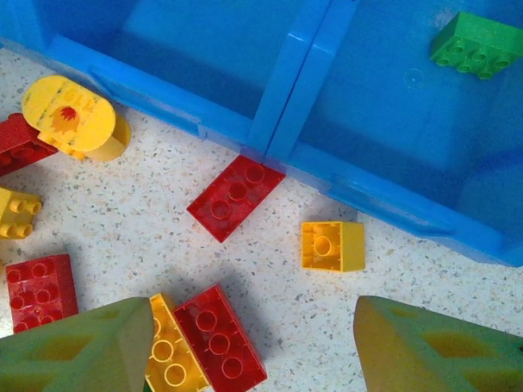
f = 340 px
**Question:** With a gradient filter shading the upper part of the frame, which of the yellow brick near (332,245) or the green brick near (476,45) receives heavier shading?
**Answer:** the green brick

**Question:** Would you disagree or agree with calling it a mistake to say the green brick near (476,45) is right of the gripper from the camera's view?
**Answer:** disagree

**Question:** Suppose a calibration error shifted a marker from the yellow brick near (332,245) to the green brick near (476,45). In which direction is the shift, right or left?
**Answer:** right

